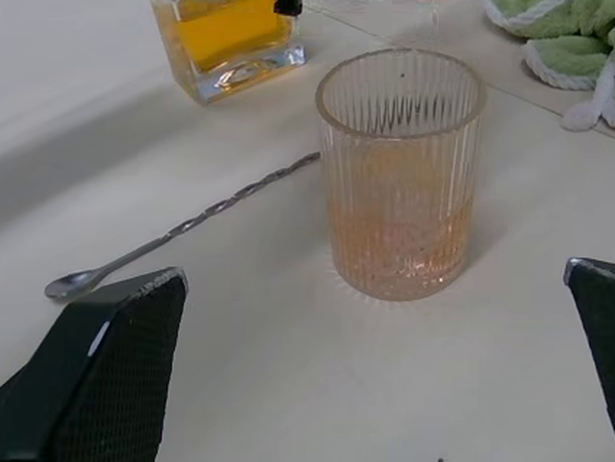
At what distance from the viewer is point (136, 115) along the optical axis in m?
0.407

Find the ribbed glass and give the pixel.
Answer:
[398,173]

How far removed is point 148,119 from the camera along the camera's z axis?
40.1 centimetres

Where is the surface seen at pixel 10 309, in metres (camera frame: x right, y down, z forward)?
(-0.148, 0.039, 0.286)

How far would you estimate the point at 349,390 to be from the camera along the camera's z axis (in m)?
0.236

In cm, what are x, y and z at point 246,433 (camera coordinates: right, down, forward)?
(-2.4, 8.1, 22.7)

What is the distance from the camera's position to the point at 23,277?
0.301 metres

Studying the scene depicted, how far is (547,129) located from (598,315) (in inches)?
11.20

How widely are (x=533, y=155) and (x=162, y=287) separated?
293 millimetres

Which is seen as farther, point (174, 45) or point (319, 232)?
point (174, 45)

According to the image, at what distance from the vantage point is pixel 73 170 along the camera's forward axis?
0.365m

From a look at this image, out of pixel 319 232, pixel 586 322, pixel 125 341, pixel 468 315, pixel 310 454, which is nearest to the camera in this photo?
pixel 125 341

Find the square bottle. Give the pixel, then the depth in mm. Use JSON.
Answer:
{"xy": [222, 34], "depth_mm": 390}

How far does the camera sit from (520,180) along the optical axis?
317 mm

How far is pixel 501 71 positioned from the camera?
15.74 inches

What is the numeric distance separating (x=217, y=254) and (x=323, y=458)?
0.124 metres

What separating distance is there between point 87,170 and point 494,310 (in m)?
0.260

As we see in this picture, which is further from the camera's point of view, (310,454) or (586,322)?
(310,454)

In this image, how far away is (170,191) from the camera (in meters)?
0.341
